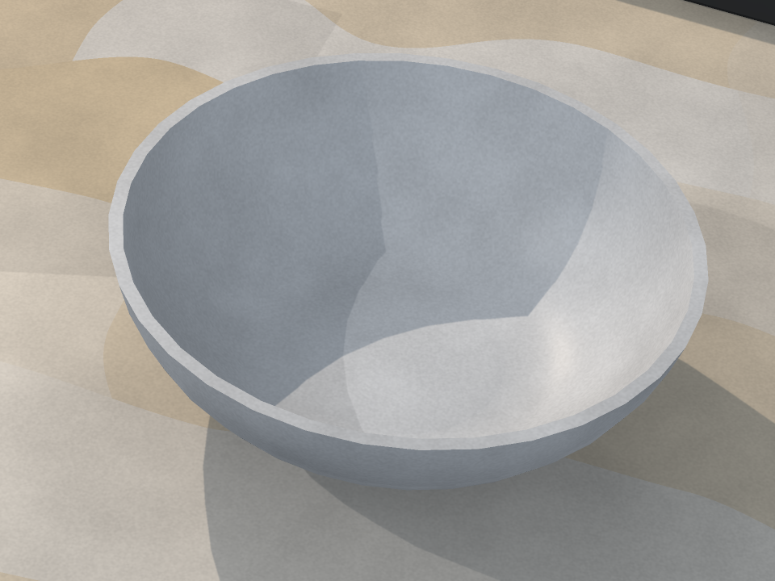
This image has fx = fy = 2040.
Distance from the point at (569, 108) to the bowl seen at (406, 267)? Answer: 5.3 cm.
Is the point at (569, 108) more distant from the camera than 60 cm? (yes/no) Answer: No.
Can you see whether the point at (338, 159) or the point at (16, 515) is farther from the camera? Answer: The point at (338, 159).
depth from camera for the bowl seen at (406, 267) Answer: 47.9 cm.
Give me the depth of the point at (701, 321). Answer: 48.1 cm.
